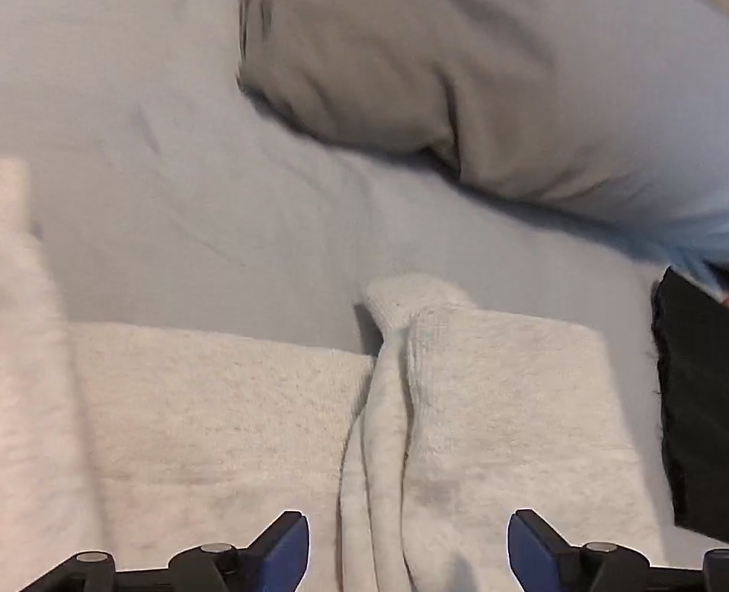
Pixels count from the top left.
Prompt: what depth is the point at <425, 20> at
Measure in cm.
Response: Relative to the camera, the point at <425, 20> sits at a depth of 37.0 centimetres.

Prompt: How much is the distance from the point at <59, 488> to the point at <434, 84>? Measure in cm.
Response: The 3D distance between the point at <59, 488> and the point at <434, 84> comes to 31.5 centimetres.

Prompt: Now determine: the point at <454, 353> or the point at <506, 40>, which is farther from the camera?
Response: Comparing the point at <506, 40> and the point at <454, 353>, the more distant object is the point at <506, 40>.

Prompt: How far away does the point at <191, 482> sit from the point where this was shot? Measure in cm.
Response: The point at <191, 482> sits 17.1 centimetres from the camera.

Prompt: the camera and the point at <59, 488> more than 7.5 centimetres apart?
Response: yes

Prompt: Estimate, in the real 3D scene, the distance from the point at <454, 353> to the point at <506, 40>. Measure in cm.
Response: The real-world distance between the point at <454, 353> and the point at <506, 40> is approximately 28.5 centimetres.

Prompt: I'd like the distance from the camera to the point at <434, 84>. Measure in cm.
Response: Relative to the camera, the point at <434, 84> sits at a depth of 35.1 centimetres.

